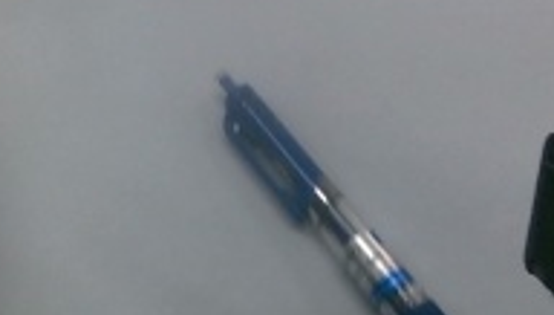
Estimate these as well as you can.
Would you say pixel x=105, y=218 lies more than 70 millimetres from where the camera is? Yes
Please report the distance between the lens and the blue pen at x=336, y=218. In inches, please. Around 7 inches
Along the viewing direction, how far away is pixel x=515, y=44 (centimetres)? Around 23 centimetres
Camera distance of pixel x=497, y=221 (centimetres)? Around 18 centimetres
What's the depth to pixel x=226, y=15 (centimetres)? Around 24 centimetres
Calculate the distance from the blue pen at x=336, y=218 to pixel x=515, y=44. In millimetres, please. Around 105 millimetres
